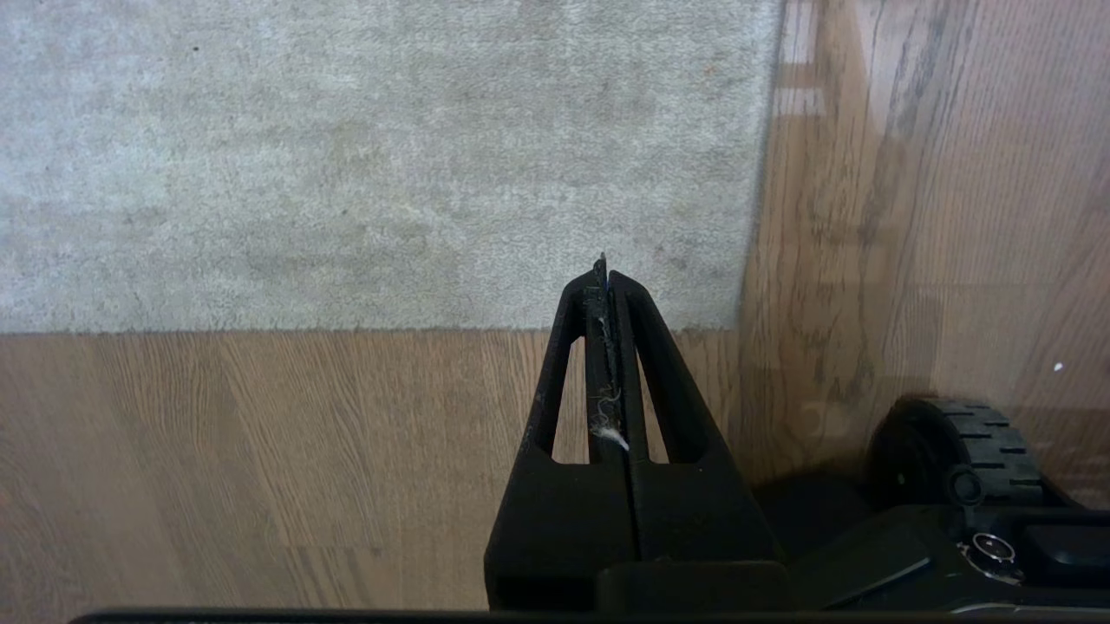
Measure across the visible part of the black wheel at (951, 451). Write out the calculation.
True span ≈ 12.9 cm
Edges: (869, 452), (1027, 451)
Span in pixels = √((1027 - 869)² + (452 - 451)²) = 158 px
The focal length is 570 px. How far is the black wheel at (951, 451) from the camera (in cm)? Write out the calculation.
Depth = focal length · true span / span in pixels = 570 · 12.9 / 158 = 46.5 cm
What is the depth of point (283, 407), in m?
0.57
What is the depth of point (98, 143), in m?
0.46
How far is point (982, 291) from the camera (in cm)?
49.3
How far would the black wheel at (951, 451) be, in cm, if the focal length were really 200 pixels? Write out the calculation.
Depth = focal length · true span / span in pixels = 200 · 12.9 / 158 = 16.3 cm
